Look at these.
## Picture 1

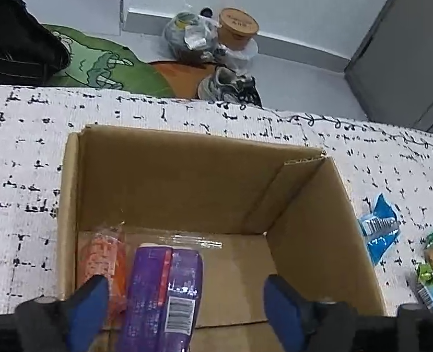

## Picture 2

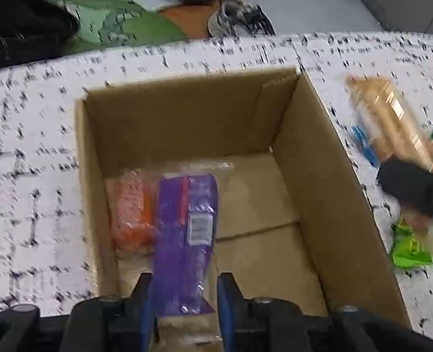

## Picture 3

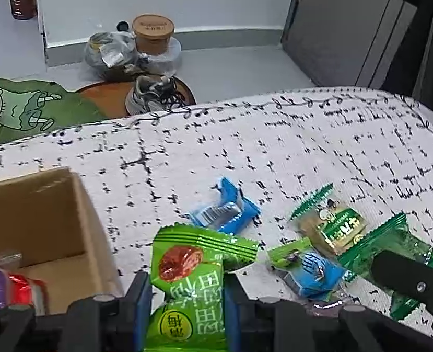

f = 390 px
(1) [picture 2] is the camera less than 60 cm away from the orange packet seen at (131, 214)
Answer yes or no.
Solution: yes
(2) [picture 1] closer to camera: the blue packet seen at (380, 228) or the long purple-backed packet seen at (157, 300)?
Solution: the long purple-backed packet
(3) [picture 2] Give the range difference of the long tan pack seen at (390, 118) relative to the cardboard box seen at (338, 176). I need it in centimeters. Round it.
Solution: -8 cm
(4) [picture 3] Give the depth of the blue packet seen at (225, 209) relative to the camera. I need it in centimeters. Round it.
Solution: 31 cm
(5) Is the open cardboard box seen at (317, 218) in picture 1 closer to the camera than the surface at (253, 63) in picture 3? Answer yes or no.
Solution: yes
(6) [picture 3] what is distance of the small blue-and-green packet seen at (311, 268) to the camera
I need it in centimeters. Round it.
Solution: 28 cm
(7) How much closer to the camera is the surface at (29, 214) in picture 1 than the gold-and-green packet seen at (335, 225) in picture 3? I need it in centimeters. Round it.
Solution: 7 cm
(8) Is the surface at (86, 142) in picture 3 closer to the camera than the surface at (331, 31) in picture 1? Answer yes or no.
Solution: yes
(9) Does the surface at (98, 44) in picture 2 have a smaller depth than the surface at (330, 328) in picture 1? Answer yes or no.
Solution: no
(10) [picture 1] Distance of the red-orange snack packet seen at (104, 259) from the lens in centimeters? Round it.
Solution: 22 cm
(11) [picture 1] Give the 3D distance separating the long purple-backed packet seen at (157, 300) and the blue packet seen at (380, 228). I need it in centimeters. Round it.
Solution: 21 cm
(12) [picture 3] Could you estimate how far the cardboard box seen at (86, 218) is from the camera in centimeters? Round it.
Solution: 21 cm
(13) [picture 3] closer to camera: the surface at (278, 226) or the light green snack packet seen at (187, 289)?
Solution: the light green snack packet seen at (187, 289)
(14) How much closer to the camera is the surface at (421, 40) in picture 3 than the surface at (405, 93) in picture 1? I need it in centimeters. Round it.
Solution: 66 cm
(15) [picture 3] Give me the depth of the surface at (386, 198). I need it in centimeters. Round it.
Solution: 37 cm
